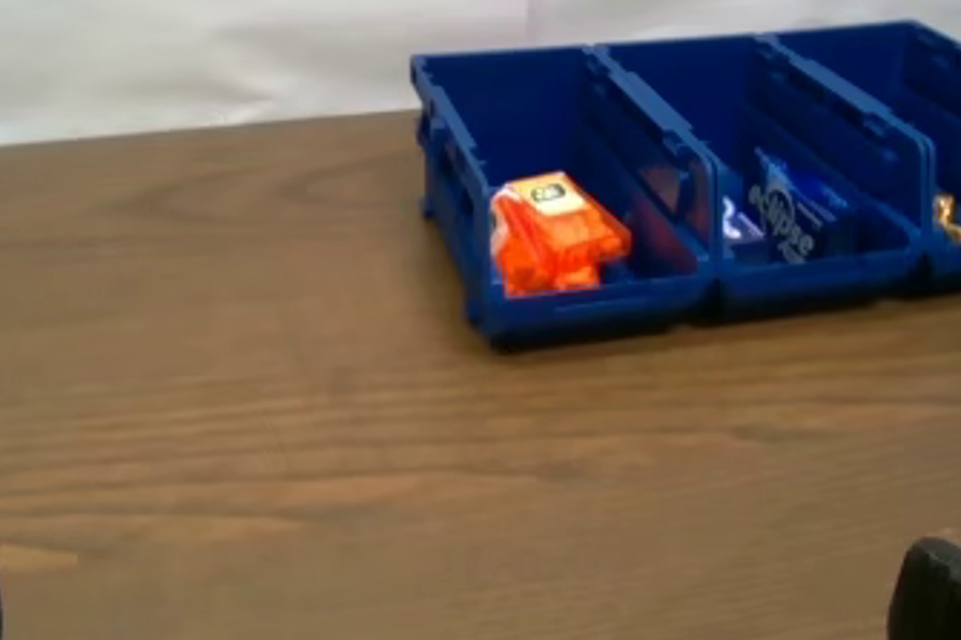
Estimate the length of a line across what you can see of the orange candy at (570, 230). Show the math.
Real size ≈ 5.8 cm
Opposite edges: (490, 238), (621, 226)
Size in the image = sqrt((621 - 490)^2 + (238 - 226)^2) = 132 px
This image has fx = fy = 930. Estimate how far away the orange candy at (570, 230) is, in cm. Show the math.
Depth = focal length * real size / size in the image = 930 * 5.8 / 132 = 40.9 cm
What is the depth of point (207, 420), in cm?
36.9
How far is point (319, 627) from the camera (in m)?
0.288
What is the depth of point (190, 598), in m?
0.298
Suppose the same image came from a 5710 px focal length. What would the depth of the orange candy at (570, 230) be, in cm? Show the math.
Depth = focal length * real size / size in the image = 5710 * 5.8 / 132 = 250.9 cm
